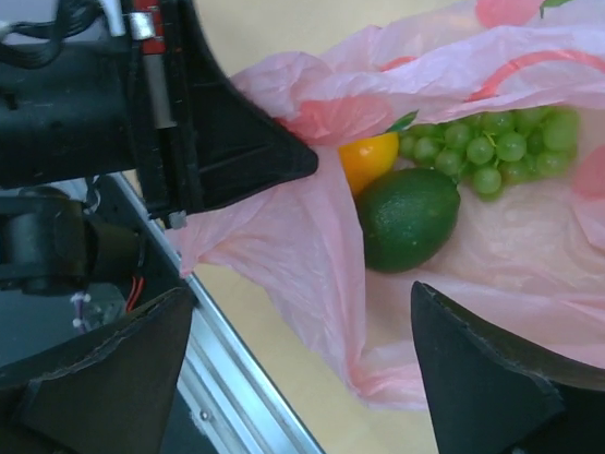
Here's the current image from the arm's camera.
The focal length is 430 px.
Checking: how far is the dark green oval fruit at pixel 406,218 from my camera right now? Report lengths in cm. Number only.
28.4
please estimate depth for the surface at 84,191
Report lengths in cm. Number only.
51.4
What's the front-to-back distance from the surface at 536,359 to the small orange-yellow fruit at pixel 366,158, relative to the camera? Report lengths in cm. Number only.
22.1
From the dark green oval fruit at pixel 406,218, how far is the surface at 285,272? Report lengths in cm. Number only.
8.7
Find the distance between the surface at 285,272 and the camera. Report lengths in cm. Number only.
27.2
depth from camera for the surface at 552,223
Report lengths in cm. Number only.
29.7
What's the camera's distance to the surface at 364,103? Report lengths in cm. Number only.
22.4
